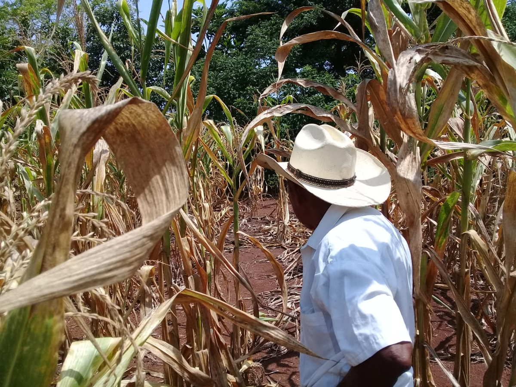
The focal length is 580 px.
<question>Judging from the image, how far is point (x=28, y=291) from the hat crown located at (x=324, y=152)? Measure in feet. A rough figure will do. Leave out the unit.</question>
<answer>3</answer>
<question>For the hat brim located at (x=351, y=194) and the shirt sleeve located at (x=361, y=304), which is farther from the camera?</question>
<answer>hat brim</answer>
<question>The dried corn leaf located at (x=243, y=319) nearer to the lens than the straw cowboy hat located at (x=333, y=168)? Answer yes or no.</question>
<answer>Yes</answer>
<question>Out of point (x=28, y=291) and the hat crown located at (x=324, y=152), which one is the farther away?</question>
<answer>hat crown located at (x=324, y=152)</answer>
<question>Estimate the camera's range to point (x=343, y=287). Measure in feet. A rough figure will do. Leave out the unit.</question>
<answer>4</answer>
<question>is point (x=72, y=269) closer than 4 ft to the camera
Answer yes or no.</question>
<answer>Yes</answer>
